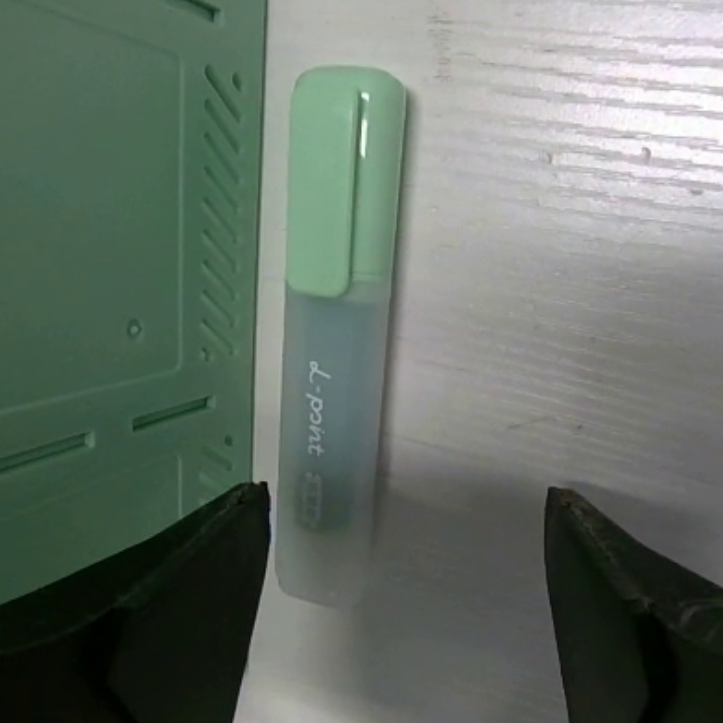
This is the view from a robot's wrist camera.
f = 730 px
Prompt: Does the green highlighter at (345, 109) lie on the left-hand or right-hand side of the gripper?
Response: Left.

Prompt: Moving forward 4 inches along where it's aimed, does the hand stay short of the green highlighter at (345, 109)? (yes/no)
Response: No.

